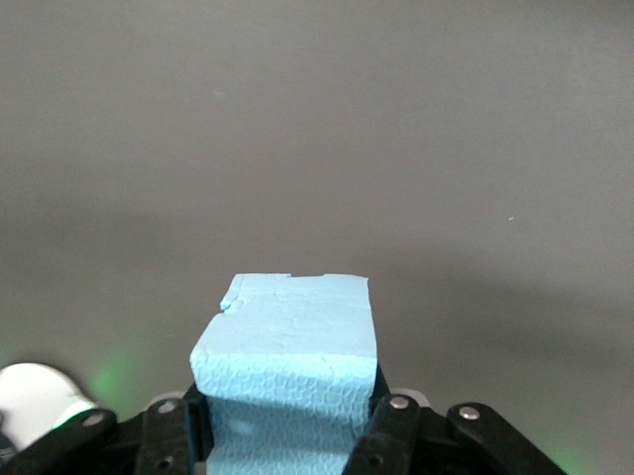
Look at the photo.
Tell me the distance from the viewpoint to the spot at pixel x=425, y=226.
Maybe 51.1 cm.
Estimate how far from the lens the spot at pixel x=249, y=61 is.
Around 45.7 cm.
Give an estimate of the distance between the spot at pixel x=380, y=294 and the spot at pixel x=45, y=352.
Best guess: 54.6 cm.
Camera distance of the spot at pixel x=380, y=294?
54.6 cm from the camera.
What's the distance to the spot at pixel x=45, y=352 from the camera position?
About 61.5 cm.
